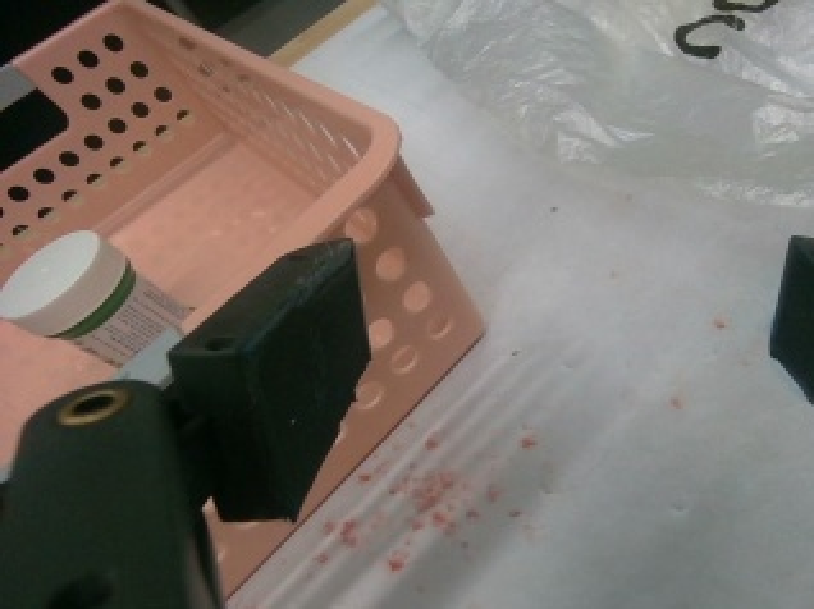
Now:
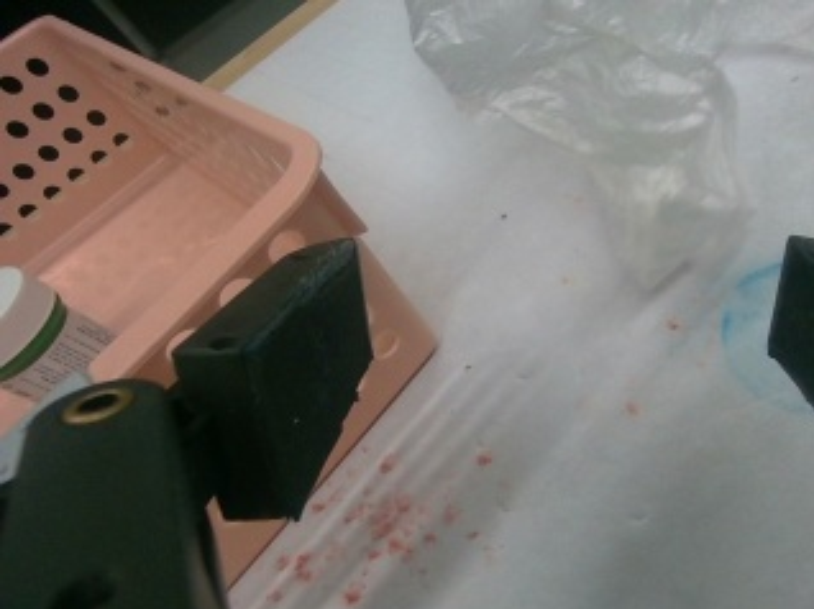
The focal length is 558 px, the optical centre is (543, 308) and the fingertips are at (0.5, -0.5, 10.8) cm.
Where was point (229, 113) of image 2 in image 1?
[302, 92]
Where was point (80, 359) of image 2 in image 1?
[146, 322]
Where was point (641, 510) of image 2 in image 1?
[681, 501]
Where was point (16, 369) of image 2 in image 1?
[88, 328]
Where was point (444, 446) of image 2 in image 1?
[489, 427]
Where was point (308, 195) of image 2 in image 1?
[388, 175]
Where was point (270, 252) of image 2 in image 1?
[345, 230]
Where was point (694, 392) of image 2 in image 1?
[739, 390]
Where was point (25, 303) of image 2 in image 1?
[101, 265]
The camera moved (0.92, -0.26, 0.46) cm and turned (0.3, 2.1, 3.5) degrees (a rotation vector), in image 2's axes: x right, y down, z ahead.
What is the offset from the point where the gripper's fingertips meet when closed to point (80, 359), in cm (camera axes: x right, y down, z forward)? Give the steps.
Same point in image 1: (146, 322)
Lens distortion: small
With the camera's turn undone = (146, 322) rotated by (-0.3, -2.1, -3.5) degrees = (116, 351)
Disparity in x = 116 - 80 = 36 px
Pixels from centre = 116 - 543 = -427 px
Depth = (focal length * move right - pixels from centre * move ahead) / disparity = (558 * 0.92 - (-427) * 0.46) / 36 = (513.36 - (-196.42)) / 36 = 709.78 / 36 = 19.7 cm
Right of the camera ≈ -16.6 cm
Down from the camera ≈ 1.8 cm
From the fingertips = (right, down, depth) - fingertips = (-16.6, 1.8, 19.7) - (0.5, -0.5, 10.8) = (-17.1, 2.3, 8.9) cm
Would the fingertips close on that exact spot? no
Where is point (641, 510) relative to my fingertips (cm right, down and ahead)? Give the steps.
Same point in image 1: (681, 501)
Lens distortion: small
With the camera's turn undone = (681, 501) rotated by (-0.3, -2.1, -3.5) degrees = (671, 494)
Disparity in x = 671 - 641 = 30 px
Pixels from centre = 671 - 543 = 128 px
Depth = (focal length * move right - pixels from centre * move ahead) / disparity = (558 * 0.92 - 128 * 0.46) / 30 = (513.36 - 58.88) / 30 = 454.48 / 30 = 15.1 cm
Right of the camera = (x - centre x) * depth / focal length = (641 - 543) * 15.1 / 558 = 2.7 cm
Down from the camera = (y - centre y) * depth / focal length = (510 - 308) * 15.1 / 558 = 5.5 cm
From the fingertips = (right, down, depth) - fingertips = (2.7, 5.5, 15.1) - (0.5, -0.5, 10.8) = (2.2, 6.0, 4.3) cm
Would the fingertips close on that exact spot? no
